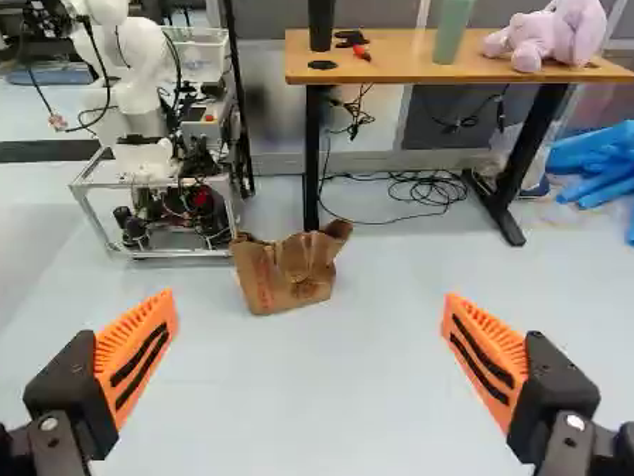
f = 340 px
For this image, is the camera closer to the spot at (188,211) or not, when compared with the black cup? It may not be in the frame, in which case answer "unknown".
=> No
Depth of the green cup from the viewer (cm)? It may not be in the frame, in which case answer "unknown".
=> 97.5
Find a pink-purple plush toy. Give the pixel, then the depth in cm. It may not be in the frame, in which case answer "unknown".
=> (549,30), 96.2 cm
I need to know: is the spot at (228,199) over 200 cm from the camera?
=> No
What's the camera's distance to the orange-brown wooden table @ (411,60) (cm)? It may not be in the frame, in which case answer "unknown".
=> 106.4
Compute the depth of the spot at (164,277) in camera coordinates. Use cm.
=> 130.9
